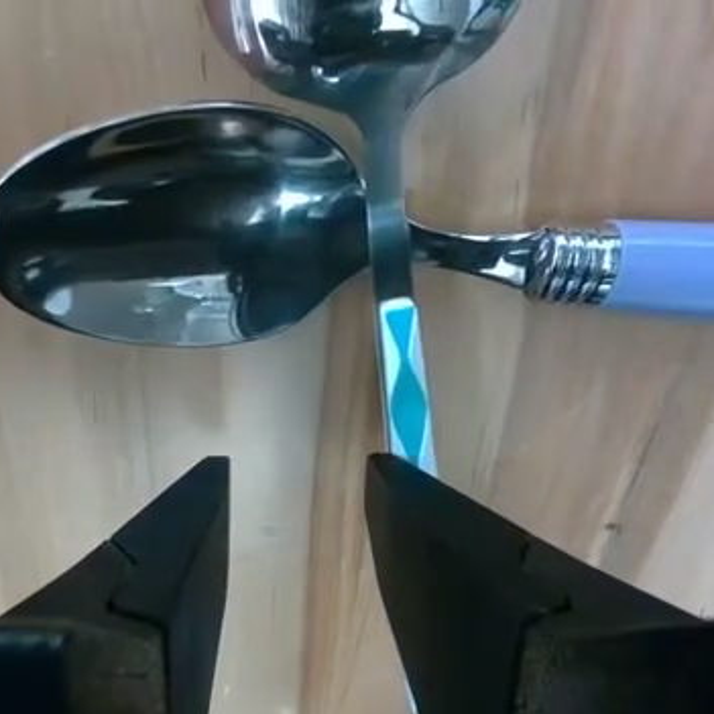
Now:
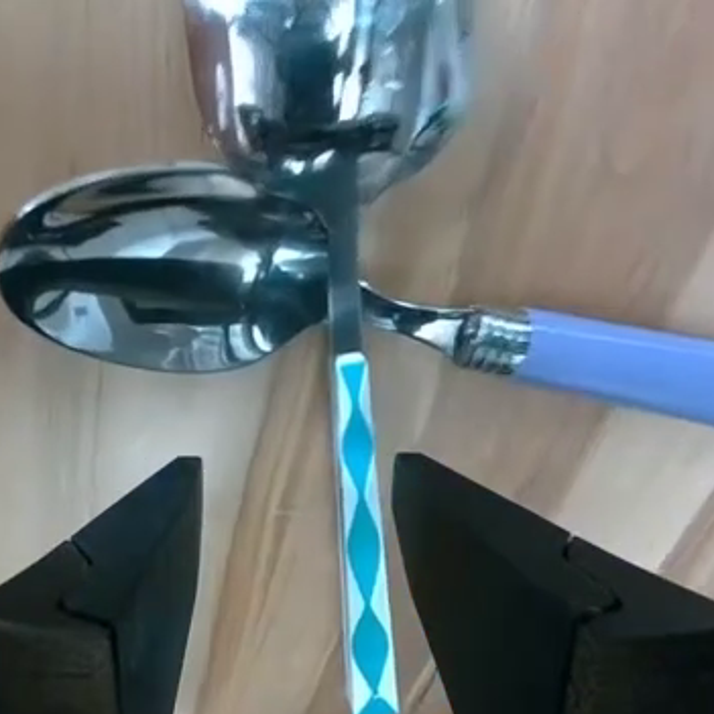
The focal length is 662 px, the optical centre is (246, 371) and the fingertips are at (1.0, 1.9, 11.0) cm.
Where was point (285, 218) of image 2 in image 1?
[308, 154]
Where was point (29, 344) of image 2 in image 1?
[55, 333]
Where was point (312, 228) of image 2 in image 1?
[340, 162]
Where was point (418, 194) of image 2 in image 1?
[473, 93]
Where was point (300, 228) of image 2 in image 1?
[326, 164]
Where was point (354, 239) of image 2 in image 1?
[397, 161]
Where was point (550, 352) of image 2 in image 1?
[643, 270]
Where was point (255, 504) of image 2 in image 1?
[330, 486]
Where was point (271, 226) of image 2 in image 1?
[292, 165]
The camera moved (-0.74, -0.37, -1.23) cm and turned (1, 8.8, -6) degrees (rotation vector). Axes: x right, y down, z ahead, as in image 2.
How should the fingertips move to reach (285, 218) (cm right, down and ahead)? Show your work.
In image 1: (308, 154)
Lens distortion: small
Corrected for the turn = (308, 154) rotated by (-1, -8.8, 6) degrees = (228, 170)
Disparity in x = 228 - 285 = -57 px
Pixels from centre = 228 - 246 = -18 px
Depth = (focal length · move right - pixels from centre · move ahead) / disparity = (662 · (-0.74) - (-18) · (-1.23)) / (-57) = (-489.88 - 22.14) / (-57) = -512.02 / (-57) = 9.0 cm
Right of the camera = (x - centre x) · depth / focal length = (285 - 246) · 9.0 / 662 = 0.5 cm
Down from the camera = (y - centre y) · depth / focal length = (218 - 371) · 9.0 / 662 = -2.1 cm
From the fingertips = (right, down, depth) - fingertips = (0.5, -2.1, 9.0) - (1.0, 1.9, 11.0) = (-0.5, -4.0, -2.0) cm
Between the fingers? no
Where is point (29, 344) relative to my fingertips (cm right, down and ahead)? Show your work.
In image 1: (55, 333)
Lens distortion: small
Corrected for the turn = (55, 333) rotated by (-1, -8.8, 6) degrees = (-56, 316)
Disparity in x = -56 - 29 = -85 px
Pixels from centre = -56 - 246 = -302 px
Depth = (focal length · move right - pixels from centre · move ahead) / disparity = (662 · (-0.74) - (-302) · (-1.23)) / (-85) = (-489.88 - 371.46) / (-85) = -861.34 / (-85) = 10.1 cm
Right of the camera = (x - centre x) · depth / focal length = (29 - 246) · 10.1 / 662 = -3.3 cm
Down from the camera = (y - centre y) · depth / focal length = (344 - 371) · 10.1 / 662 = -0.4 cm
From the fingertips = (right, down, depth) - fingertips = (-3.3, -0.4, 10.1) - (1.0, 1.9, 11.0) = (-4.3, -2.3, -0.9) cm
Between the fingers? no
